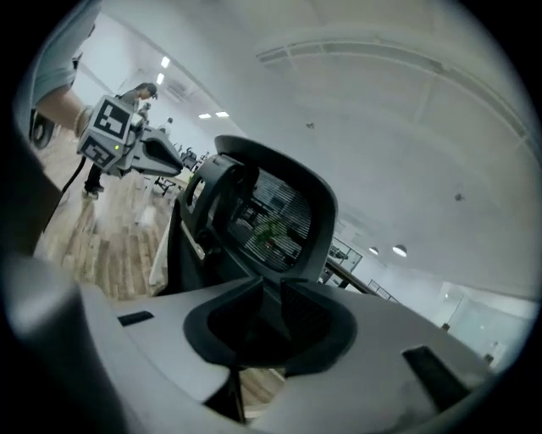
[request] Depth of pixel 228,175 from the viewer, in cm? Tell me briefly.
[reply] It's roughly 14.5cm from the lens.
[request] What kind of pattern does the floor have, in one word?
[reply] Woodgrain
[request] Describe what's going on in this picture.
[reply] A wide, round-edged view shows a bright indoor room with a white ceiling and lights. A dark gripper is at the bottom, with a black-framed object just beyond it, and on the left a hand is by a grey device with black and white markers. A person in a cap stands farther back.
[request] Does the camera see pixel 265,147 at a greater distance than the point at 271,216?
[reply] no
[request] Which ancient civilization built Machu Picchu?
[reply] The Inca
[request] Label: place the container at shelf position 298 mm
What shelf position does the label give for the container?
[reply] The label gives a shelf position of 298 mm.
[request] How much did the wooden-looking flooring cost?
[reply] The photo can't show what the flooring cost.
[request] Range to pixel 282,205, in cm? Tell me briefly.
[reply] 16.7cm or so.
